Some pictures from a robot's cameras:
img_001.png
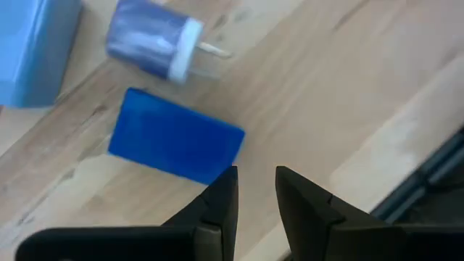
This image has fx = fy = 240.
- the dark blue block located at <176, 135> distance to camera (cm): 12.3
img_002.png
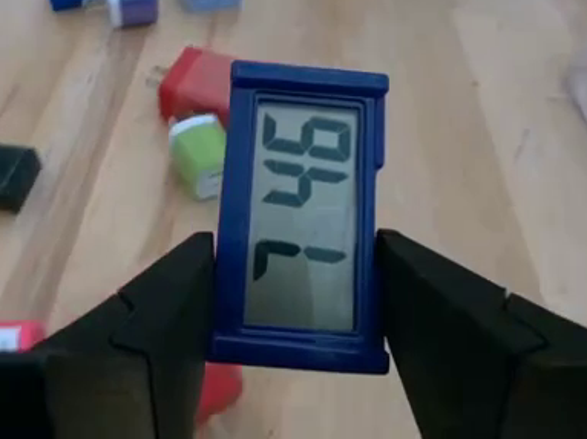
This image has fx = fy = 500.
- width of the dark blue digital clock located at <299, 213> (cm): 3.1
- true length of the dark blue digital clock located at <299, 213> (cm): 6.1
